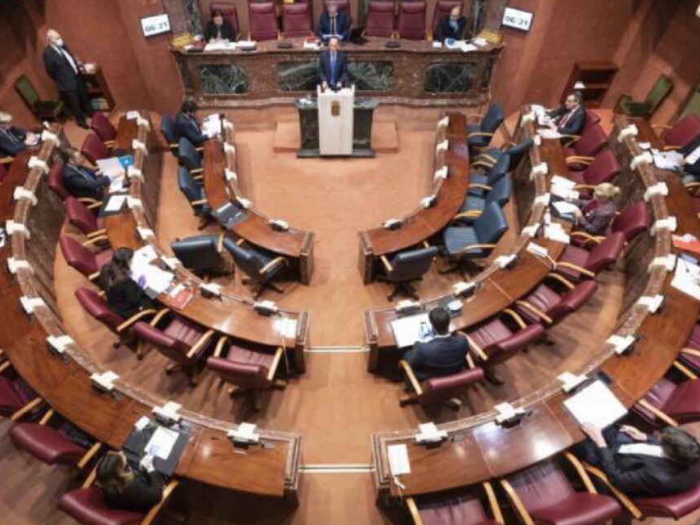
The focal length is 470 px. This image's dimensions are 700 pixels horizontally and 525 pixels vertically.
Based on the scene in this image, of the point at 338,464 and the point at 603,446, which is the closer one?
the point at 603,446

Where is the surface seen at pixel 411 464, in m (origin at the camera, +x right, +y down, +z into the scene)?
(0.47, 1.57, 3.65)

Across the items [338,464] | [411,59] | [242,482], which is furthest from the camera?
[411,59]

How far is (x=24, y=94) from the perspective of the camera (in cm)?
798

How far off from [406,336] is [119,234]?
358cm

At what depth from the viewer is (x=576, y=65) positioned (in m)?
8.53

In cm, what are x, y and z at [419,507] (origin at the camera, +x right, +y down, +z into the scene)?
(54, 192, 370)

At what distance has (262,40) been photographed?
8902 mm

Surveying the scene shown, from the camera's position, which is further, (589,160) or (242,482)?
(589,160)

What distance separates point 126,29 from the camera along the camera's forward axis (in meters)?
7.97

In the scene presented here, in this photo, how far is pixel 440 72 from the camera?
8.33 meters

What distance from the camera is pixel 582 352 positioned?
5.33 metres

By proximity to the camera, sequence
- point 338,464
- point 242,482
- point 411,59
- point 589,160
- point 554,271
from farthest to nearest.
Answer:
point 411,59
point 589,160
point 554,271
point 338,464
point 242,482

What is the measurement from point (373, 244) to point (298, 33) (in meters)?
5.68

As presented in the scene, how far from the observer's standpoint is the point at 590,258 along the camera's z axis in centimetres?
527

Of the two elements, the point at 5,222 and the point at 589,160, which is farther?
the point at 589,160

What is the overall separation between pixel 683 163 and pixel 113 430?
24.1 ft

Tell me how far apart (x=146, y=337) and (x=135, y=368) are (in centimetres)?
111

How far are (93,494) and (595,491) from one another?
376cm

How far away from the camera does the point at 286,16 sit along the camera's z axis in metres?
8.99

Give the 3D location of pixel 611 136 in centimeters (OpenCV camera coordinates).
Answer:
(381, -185, 703)

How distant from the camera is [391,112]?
876cm

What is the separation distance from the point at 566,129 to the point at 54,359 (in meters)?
7.24
